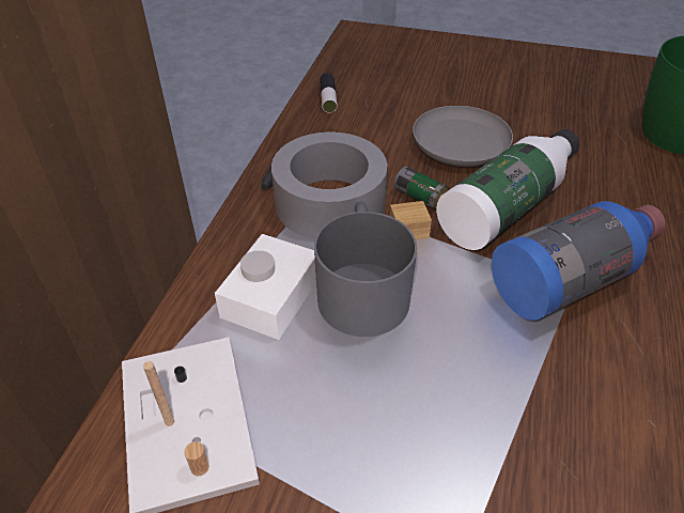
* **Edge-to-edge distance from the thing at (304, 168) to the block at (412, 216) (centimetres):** 1
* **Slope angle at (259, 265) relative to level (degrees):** 0
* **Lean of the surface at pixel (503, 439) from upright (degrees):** 90
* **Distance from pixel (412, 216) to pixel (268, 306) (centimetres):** 17
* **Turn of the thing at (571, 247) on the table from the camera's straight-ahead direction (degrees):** 61
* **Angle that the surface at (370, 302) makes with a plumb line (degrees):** 1
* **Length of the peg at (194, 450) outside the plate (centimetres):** 2
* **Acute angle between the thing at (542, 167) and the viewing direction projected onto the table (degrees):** 46
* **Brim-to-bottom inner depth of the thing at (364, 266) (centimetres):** 6
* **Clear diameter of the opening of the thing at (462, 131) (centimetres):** 11
